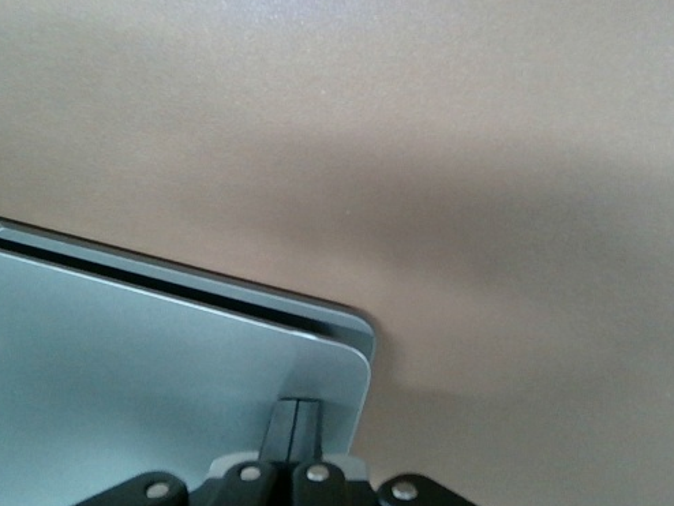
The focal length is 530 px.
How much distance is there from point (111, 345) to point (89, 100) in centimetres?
7.7

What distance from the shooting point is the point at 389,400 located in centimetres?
18.3

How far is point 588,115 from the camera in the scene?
14.9 cm

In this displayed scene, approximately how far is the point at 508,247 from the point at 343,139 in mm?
60

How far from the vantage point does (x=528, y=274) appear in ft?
0.54

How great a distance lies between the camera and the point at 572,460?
184 millimetres

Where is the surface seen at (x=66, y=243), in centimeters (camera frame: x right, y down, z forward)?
(-8.7, -0.3, 16.9)

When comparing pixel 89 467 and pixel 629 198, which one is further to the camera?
pixel 89 467

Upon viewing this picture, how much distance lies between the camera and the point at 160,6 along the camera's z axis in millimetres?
149

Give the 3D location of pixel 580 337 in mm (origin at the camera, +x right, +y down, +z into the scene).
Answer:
(78, 27, 170)

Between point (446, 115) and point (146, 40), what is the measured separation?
0.09 m

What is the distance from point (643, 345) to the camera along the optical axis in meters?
0.17

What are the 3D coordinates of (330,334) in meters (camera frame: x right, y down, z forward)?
(-0.002, 0.026, 0.170)

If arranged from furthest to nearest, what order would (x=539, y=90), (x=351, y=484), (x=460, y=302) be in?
(x=460, y=302) → (x=539, y=90) → (x=351, y=484)

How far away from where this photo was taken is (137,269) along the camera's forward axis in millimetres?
169

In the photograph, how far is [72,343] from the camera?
169 millimetres

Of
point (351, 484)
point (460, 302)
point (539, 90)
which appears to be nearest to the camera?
point (351, 484)

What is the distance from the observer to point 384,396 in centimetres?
18.2

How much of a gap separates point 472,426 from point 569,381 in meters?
0.04

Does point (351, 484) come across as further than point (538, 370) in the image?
No

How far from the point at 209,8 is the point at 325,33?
1.34 inches

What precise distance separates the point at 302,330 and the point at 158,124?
0.08 metres
